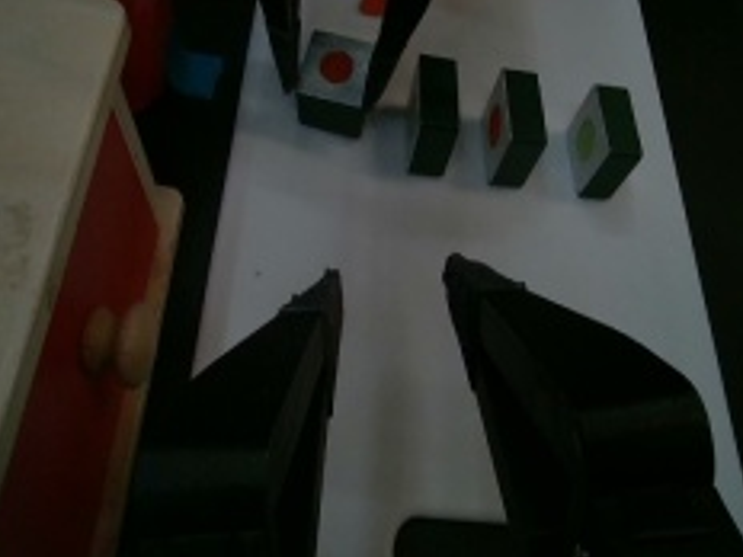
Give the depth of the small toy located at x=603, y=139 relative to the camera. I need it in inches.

10.2 in

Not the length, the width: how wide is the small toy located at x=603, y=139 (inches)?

1.4 in

